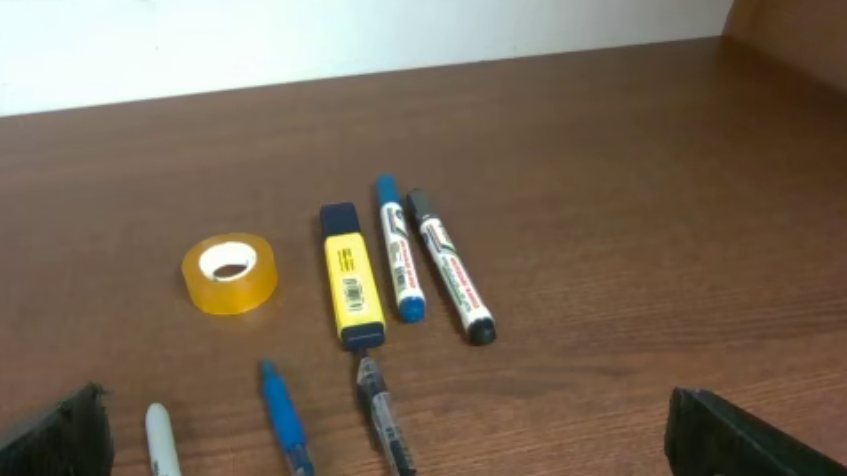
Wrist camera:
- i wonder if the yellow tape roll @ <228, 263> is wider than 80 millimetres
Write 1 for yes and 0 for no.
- 0
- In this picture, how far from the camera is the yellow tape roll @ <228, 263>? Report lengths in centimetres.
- Measured from the camera, the yellow tape roll @ <228, 263> is 35.2 centimetres away.
